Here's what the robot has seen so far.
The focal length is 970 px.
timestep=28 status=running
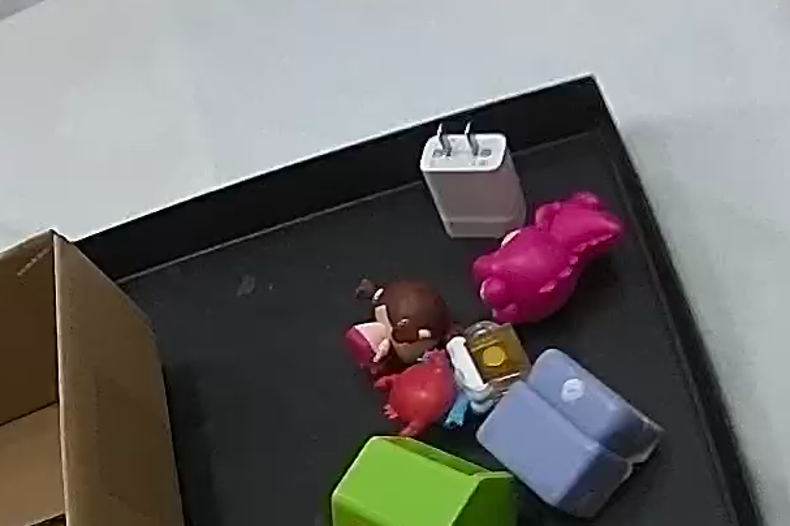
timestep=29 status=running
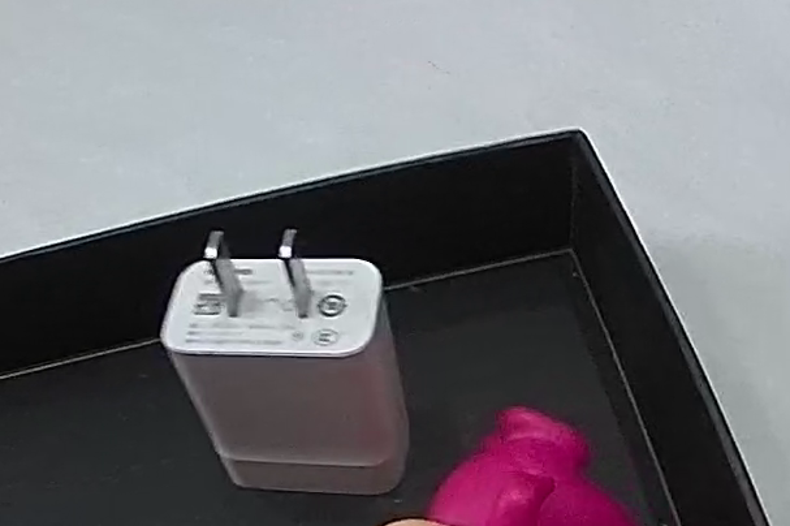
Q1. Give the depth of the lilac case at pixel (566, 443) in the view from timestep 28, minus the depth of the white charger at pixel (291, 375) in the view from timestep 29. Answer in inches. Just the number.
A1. 6.1

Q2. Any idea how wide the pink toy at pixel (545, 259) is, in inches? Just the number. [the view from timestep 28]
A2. 1.3

